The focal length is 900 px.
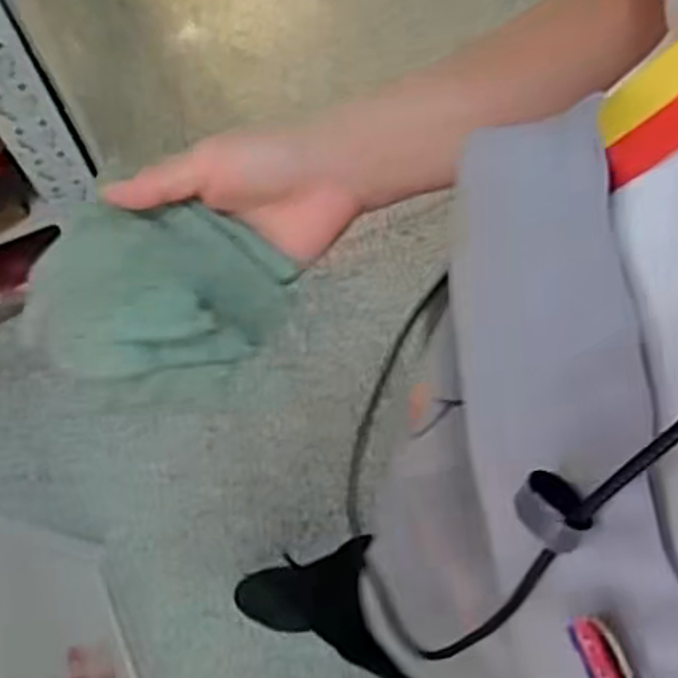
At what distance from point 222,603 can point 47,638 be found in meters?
0.24

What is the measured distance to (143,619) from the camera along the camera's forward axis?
4.081ft

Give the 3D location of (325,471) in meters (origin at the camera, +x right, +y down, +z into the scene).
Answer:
(-0.020, 0.194, 1.312)

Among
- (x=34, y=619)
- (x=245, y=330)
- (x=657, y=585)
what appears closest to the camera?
(x=657, y=585)

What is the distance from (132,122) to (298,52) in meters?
0.28

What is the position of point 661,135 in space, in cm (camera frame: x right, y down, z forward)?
(9.6, -6.0, 27.1)

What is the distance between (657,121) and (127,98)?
1.25 meters

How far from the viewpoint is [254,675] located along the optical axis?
1.24 meters

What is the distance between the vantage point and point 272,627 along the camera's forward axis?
1247 millimetres

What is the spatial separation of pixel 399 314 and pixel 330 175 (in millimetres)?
951

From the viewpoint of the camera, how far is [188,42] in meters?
1.45

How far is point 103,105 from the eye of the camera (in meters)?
1.40

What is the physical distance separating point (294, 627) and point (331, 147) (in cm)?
94.0

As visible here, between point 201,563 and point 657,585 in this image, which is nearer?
point 657,585

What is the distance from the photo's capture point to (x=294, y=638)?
4.112ft

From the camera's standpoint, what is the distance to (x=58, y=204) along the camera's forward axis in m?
1.24

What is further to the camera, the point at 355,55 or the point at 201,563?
the point at 355,55

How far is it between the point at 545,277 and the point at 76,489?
42.90 inches

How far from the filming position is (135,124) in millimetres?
1419

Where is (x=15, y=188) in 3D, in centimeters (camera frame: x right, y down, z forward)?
(-41.1, -19.0, 116.5)

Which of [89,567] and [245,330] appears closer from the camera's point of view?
[245,330]

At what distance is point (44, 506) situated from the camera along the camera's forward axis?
4.144 ft

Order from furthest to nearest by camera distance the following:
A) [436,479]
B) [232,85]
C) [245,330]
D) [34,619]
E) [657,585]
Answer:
[232,85], [34,619], [245,330], [436,479], [657,585]
